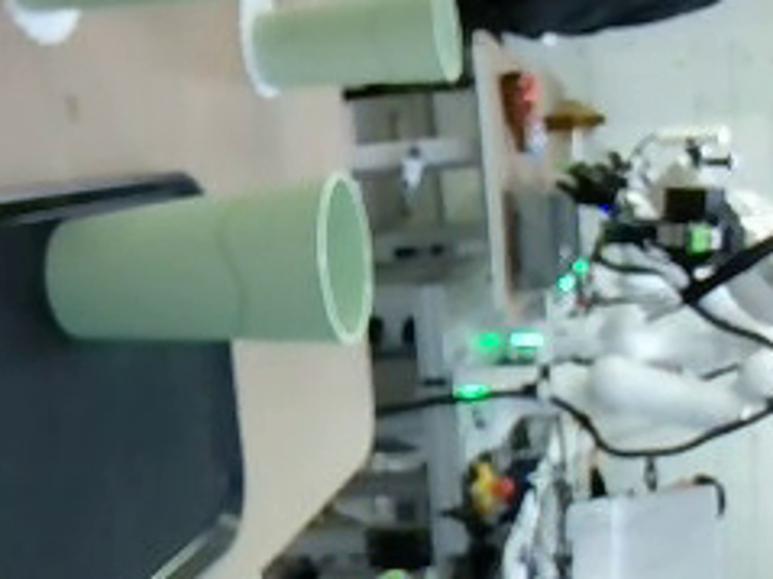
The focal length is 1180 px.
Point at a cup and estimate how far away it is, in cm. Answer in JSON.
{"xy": [257, 263], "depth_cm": 57.1}
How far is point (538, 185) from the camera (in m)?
2.505
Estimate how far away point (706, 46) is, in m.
4.990
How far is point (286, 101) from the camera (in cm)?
102.2
